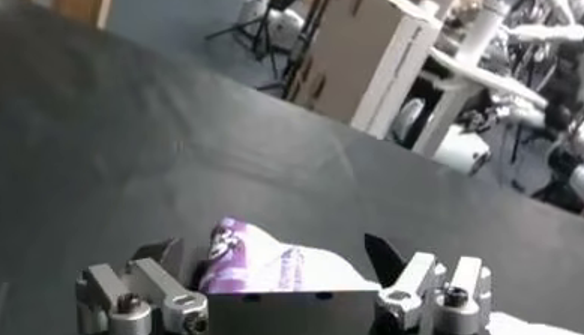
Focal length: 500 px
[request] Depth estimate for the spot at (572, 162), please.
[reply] 204.7 cm
